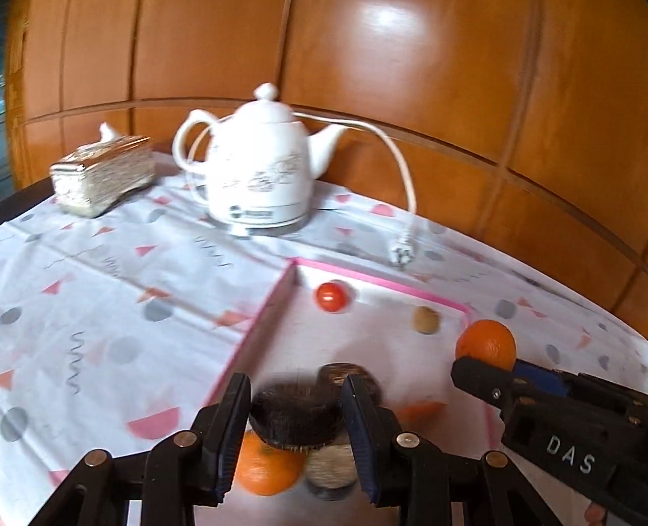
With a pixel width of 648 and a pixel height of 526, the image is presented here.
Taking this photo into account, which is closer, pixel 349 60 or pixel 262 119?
pixel 262 119

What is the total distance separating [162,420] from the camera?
16.2cm

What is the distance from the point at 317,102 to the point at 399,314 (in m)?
0.366

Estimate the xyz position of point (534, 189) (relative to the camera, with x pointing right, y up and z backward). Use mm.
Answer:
(354, 134, -414)

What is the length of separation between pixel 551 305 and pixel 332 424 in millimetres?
491

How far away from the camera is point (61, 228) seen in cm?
34.2

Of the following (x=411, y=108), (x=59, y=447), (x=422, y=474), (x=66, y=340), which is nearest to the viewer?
(x=422, y=474)

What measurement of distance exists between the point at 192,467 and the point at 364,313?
0.801 feet

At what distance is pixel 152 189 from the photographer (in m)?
0.483

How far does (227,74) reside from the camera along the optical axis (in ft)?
1.537

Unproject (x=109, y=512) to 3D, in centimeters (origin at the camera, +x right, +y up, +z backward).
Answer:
(-4.9, -5.7, -3.9)

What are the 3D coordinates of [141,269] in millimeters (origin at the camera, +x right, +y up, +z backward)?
(-199, -3, -292)

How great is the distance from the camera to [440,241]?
18.23 inches

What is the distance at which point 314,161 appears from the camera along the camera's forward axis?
393 millimetres

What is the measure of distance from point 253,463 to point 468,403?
0.184 meters

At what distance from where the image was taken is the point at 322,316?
277 mm

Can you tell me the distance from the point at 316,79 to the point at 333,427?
19.60 inches

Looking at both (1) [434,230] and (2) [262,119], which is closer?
(2) [262,119]

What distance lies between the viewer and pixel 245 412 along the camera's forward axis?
0.311 ft

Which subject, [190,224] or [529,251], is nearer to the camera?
[190,224]

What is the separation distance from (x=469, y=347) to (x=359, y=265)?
198 millimetres

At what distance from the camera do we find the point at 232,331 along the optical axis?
246mm

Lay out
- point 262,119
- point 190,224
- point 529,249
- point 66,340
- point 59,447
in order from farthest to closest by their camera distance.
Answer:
point 529,249, point 190,224, point 262,119, point 66,340, point 59,447
